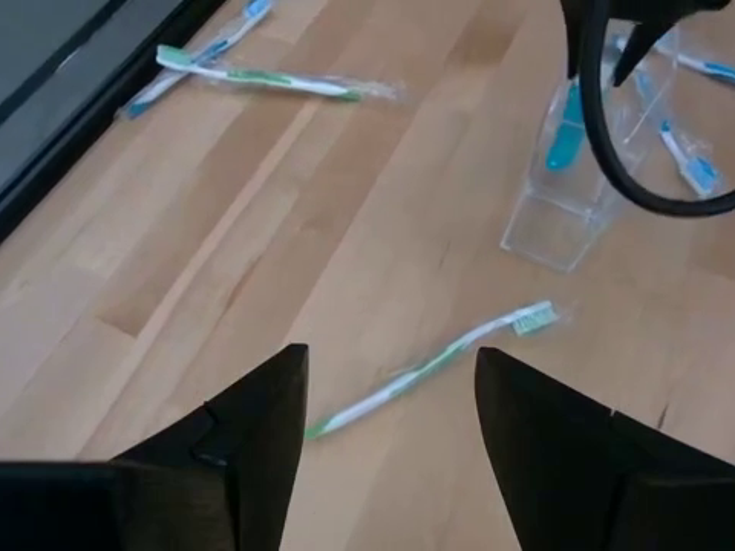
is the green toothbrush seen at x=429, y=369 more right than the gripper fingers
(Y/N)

Y

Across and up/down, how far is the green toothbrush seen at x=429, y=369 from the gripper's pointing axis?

right: 4.4 cm / down: 10.8 cm

